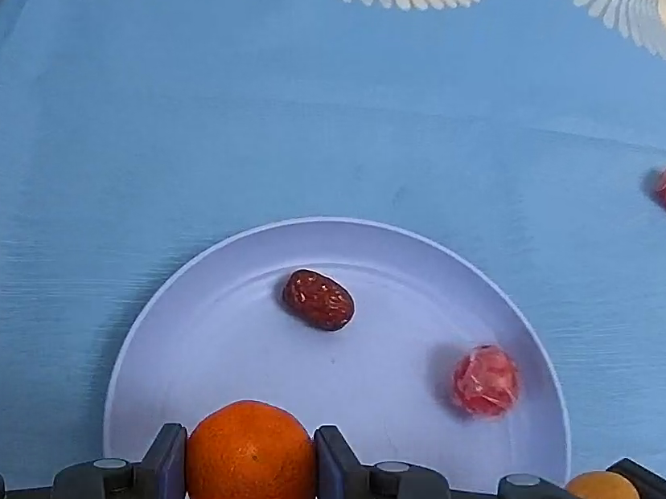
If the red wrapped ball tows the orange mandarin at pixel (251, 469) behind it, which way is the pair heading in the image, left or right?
right
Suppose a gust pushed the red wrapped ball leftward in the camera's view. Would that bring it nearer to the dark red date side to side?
yes
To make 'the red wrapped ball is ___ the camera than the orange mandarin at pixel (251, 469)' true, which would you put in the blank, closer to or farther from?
farther from
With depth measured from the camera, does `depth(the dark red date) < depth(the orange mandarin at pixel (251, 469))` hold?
no
